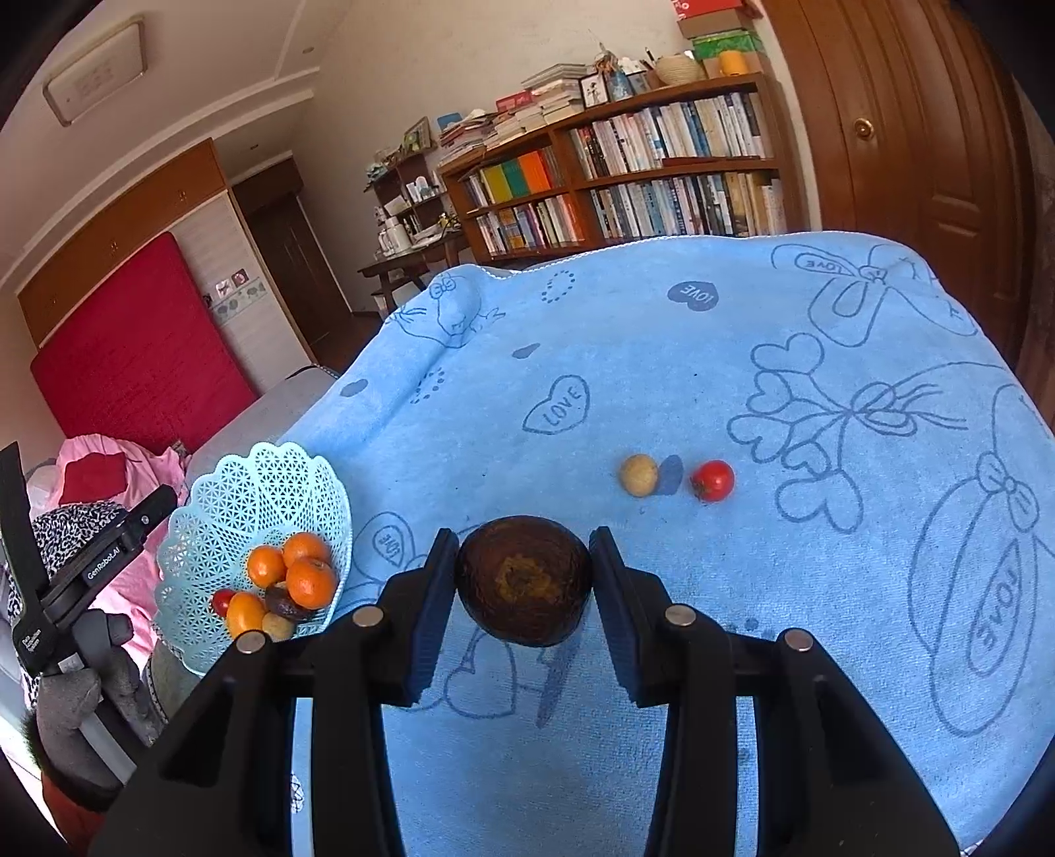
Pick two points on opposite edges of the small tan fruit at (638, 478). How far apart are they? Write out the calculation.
Real span: about 2.8 cm
Edges: (638, 453), (638, 497)
Span in the image = 497 - 453 = 44 px
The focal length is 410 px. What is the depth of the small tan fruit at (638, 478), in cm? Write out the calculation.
Distance from the camera = focal length * real span / span in the image = 410 * 2.8 / 44 = 26.1 cm
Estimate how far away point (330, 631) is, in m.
0.070
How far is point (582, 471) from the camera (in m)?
0.297
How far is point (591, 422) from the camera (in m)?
0.335
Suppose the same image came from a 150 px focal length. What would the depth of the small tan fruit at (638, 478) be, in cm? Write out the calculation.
Distance from the camera = focal length * real span / span in the image = 150 * 2.8 / 44 = 9.5 cm
